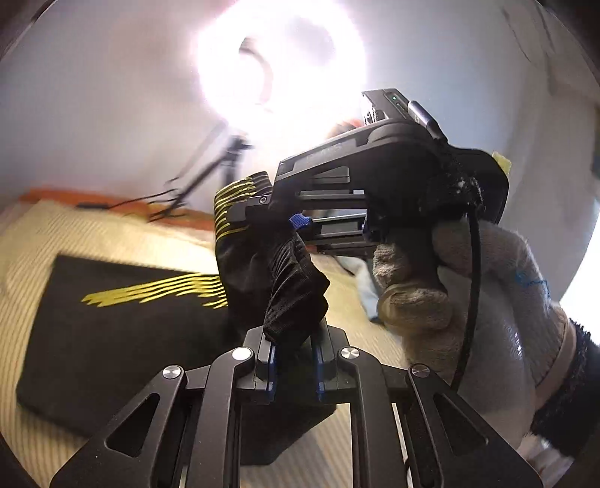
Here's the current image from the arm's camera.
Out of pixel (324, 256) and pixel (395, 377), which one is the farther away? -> pixel (324, 256)
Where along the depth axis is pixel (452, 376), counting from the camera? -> approx. 3.2 inches
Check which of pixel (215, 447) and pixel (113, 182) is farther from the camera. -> pixel (113, 182)
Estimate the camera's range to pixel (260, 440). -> approx. 5.6 inches
